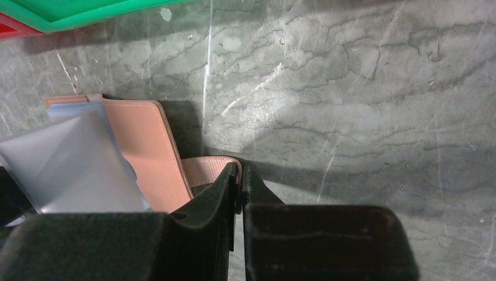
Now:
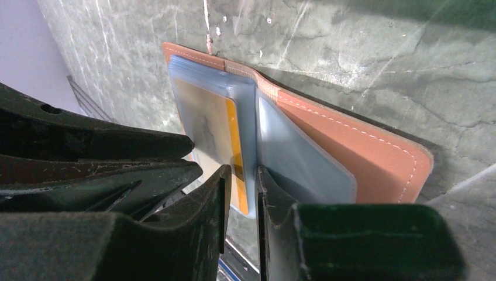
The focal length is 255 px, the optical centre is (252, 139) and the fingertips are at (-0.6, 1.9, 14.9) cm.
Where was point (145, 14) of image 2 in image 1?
[29, 85]
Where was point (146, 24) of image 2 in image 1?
[31, 92]
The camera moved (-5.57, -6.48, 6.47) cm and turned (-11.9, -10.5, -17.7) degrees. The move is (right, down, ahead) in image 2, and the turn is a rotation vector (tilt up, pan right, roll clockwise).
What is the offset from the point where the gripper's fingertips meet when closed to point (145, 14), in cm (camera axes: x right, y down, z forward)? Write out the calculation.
Same point in image 1: (29, 85)
Lens distortion: small
With the camera's turn undone = (29, 85) rotated by (11.9, 10.5, 17.7) degrees = (117, -20)
Shift in y = -20 − 14 = -34 px
Pixels from centre = -20 − 139 = -159 px
Depth = (focal length × move down − pixels from centre × move ahead) ÷ shift = (255 × (-6.48) − (-159) × 6.47) ÷ (-34) = (-1652.4 − (-1028.73)) ÷ (-34) = -623.67 ÷ (-34) = 18.3 cm
Right of the camera = (x − centre x) × depth ÷ focal length = (145 − 252) × 18.3 ÷ 255 = -7.7 cm
Down from the camera = (y − centre y) × depth ÷ focal length = (14 − 139) × 18.3 ÷ 255 = -9.0 cm
Offset = (right, down, depth) − fingertips = (-7.7, -9.0, 18.3) − (-0.6, 1.9, 14.9) = (-7.1, -10.9, 3.4) cm
Between the fingers? no
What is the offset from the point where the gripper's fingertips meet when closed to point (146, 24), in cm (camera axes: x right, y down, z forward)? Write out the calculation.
Same point in image 1: (31, 92)
Lens distortion: small
With the camera's turn undone = (31, 92) rotated by (11.9, 10.5, 17.7) degrees = (118, -13)
Shift in y = -13 − 24 = -37 px
Pixels from centre = -13 − 139 = -152 px
Depth = (focal length × move down − pixels from centre × move ahead) ÷ shift = (255 × (-6.48) − (-152) × 6.47) ÷ (-37) = (-1652.4 − (-983.44)) ÷ (-37) = -668.96 ÷ (-37) = 18.1 cm
Right of the camera = (x − centre x) × depth ÷ focal length = (146 − 252) × 18.1 ÷ 255 = -7.5 cm
Down from the camera = (y − centre y) × depth ÷ focal length = (24 − 139) × 18.1 ÷ 255 = -8.2 cm
Offset = (right, down, depth) − fingertips = (-7.5, -8.2, 18.1) − (-0.6, 1.9, 14.9) = (-6.9, -10.1, 3.2) cm
Between the fingers? no
